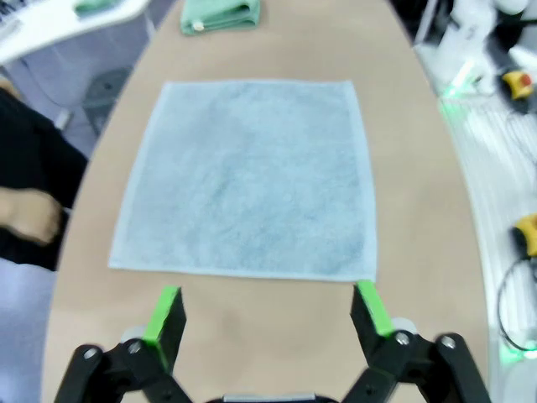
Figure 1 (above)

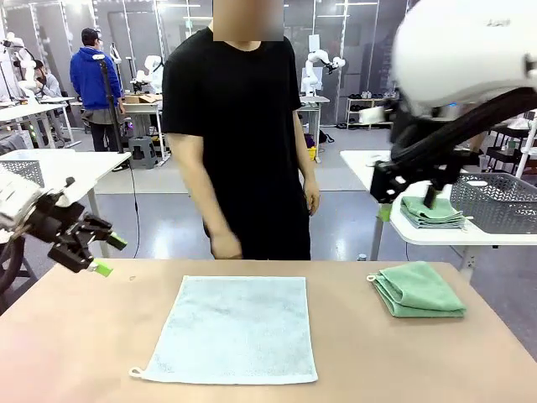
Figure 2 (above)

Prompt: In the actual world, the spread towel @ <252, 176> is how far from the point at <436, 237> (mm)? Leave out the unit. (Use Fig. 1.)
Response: 266

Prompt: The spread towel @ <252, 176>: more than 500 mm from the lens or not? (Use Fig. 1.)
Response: No

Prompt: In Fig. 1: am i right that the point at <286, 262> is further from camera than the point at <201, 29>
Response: No

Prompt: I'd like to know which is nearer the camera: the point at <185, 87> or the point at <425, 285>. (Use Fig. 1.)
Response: point at <425, 285>

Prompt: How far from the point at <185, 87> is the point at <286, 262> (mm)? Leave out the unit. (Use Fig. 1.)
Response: 367

